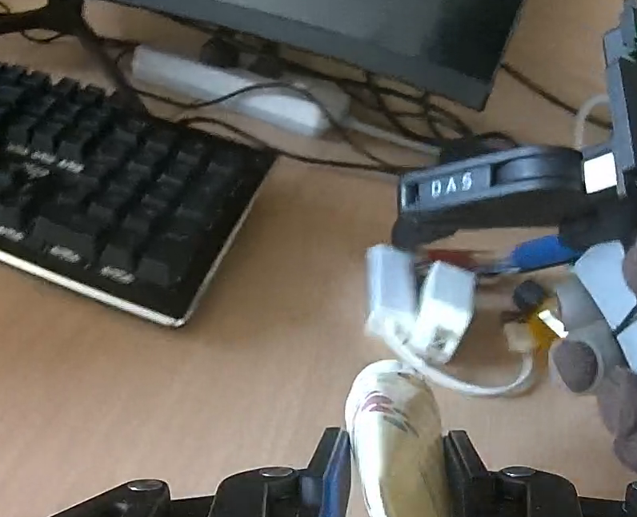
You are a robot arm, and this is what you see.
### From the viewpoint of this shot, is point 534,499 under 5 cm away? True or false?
False.

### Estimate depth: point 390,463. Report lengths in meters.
0.115 m.

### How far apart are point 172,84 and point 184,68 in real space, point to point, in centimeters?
1.7 cm.

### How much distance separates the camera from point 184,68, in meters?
0.475 m.

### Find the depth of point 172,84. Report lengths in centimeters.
48.1 cm.

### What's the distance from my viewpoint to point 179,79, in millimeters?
477 mm.

